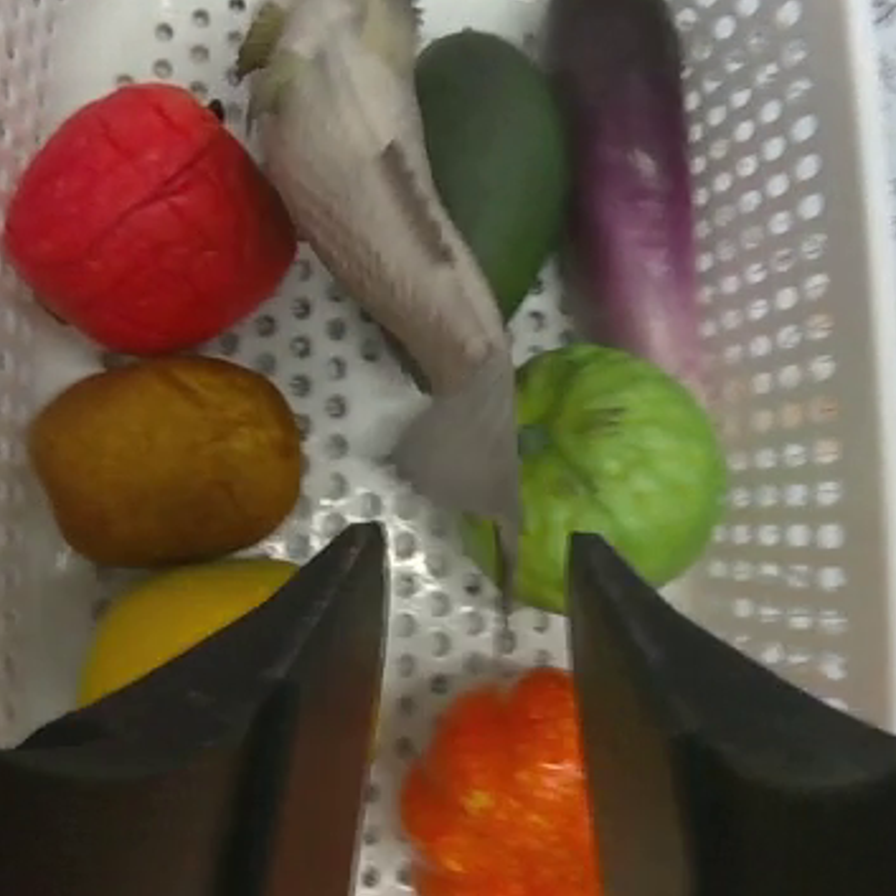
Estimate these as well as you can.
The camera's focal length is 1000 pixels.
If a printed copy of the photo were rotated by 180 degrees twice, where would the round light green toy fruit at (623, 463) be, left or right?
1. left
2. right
2
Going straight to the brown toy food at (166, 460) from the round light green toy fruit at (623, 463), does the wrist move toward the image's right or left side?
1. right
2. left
2
